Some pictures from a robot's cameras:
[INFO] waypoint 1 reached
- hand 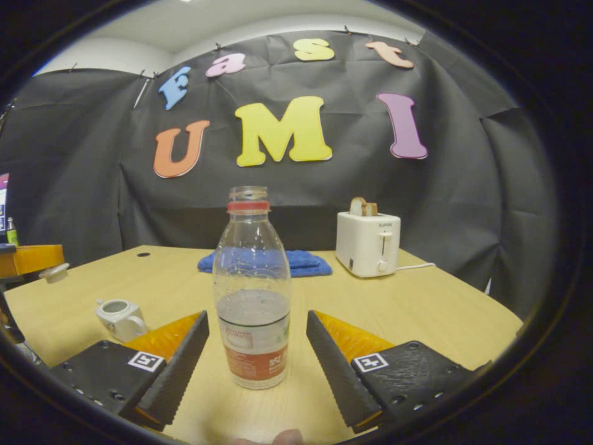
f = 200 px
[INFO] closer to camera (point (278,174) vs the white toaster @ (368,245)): The white toaster @ (368,245)
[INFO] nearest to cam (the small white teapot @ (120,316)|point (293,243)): The small white teapot @ (120,316)
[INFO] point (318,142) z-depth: 65.8 cm
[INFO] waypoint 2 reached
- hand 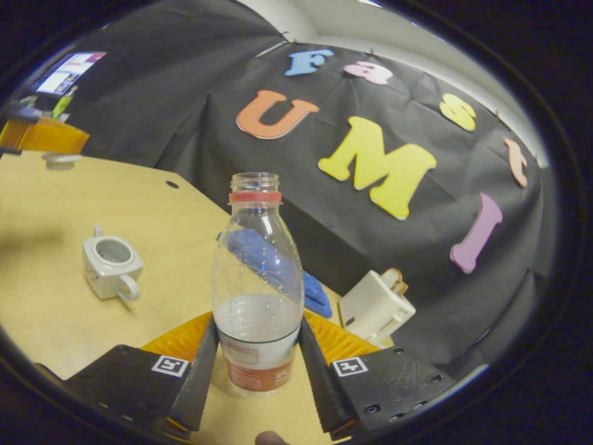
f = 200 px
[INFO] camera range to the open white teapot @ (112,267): 13.5 cm
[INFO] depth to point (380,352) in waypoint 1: 7.3 cm
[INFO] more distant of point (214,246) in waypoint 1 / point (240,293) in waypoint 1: Point (214,246) in waypoint 1
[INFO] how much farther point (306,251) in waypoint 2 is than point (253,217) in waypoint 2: 58.1 cm
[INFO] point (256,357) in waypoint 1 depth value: 12.0 cm
